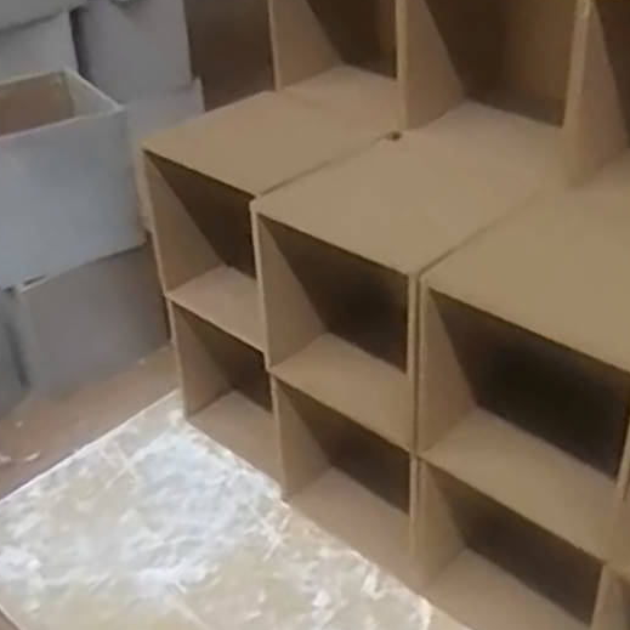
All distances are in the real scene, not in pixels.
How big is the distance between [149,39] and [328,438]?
0.527m

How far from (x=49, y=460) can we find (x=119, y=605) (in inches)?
5.61

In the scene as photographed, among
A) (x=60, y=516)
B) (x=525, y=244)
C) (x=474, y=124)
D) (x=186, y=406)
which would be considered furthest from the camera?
(x=186, y=406)

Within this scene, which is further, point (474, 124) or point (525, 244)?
point (474, 124)

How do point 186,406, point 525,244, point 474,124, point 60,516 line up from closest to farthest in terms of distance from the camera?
1. point 525,244
2. point 474,124
3. point 60,516
4. point 186,406

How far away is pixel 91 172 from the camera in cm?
66.1

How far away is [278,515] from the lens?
0.591 metres

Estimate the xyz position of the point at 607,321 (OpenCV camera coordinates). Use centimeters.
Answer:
(12.7, 0.3, 39.1)

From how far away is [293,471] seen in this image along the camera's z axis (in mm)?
601

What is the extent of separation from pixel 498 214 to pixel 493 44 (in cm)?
20.0

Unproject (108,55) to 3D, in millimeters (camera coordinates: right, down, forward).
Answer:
(-208, -263, 919)

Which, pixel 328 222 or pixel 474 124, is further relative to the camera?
pixel 474 124

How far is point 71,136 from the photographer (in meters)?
0.628

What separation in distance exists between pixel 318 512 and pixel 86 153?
0.298 m

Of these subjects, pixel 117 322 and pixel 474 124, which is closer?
pixel 474 124

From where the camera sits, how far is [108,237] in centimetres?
70.8

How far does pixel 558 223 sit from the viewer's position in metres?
0.443

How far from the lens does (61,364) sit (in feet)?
2.326

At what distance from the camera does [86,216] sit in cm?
68.7

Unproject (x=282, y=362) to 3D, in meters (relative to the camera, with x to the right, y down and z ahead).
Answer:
(-0.019, 0.028, 0.539)

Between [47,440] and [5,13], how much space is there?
1.303 feet

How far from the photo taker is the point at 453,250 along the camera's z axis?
0.432m

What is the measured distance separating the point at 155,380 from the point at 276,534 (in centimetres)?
20.8
